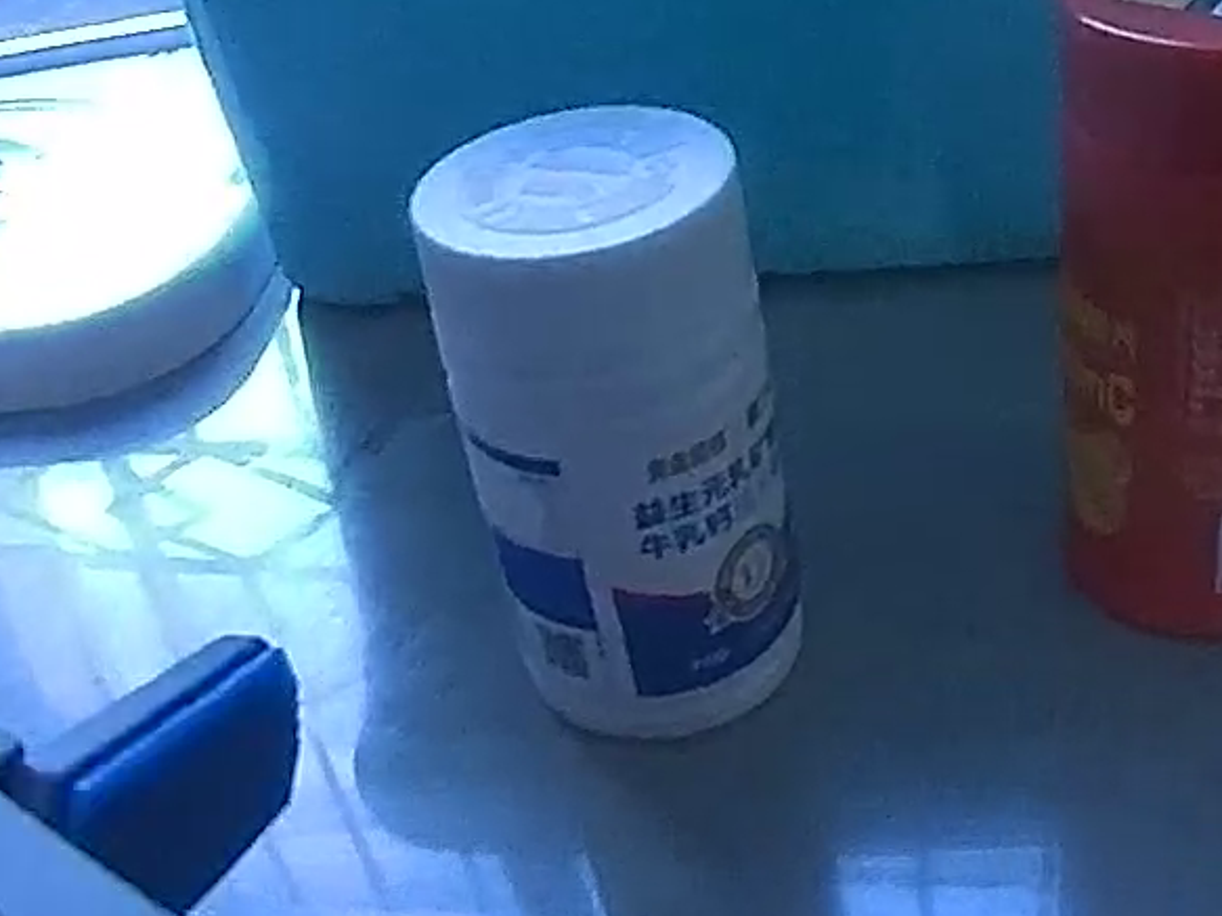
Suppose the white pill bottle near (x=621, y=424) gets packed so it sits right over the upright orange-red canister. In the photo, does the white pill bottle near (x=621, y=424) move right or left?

Right.

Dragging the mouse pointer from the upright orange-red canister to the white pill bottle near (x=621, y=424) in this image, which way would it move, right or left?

Left.

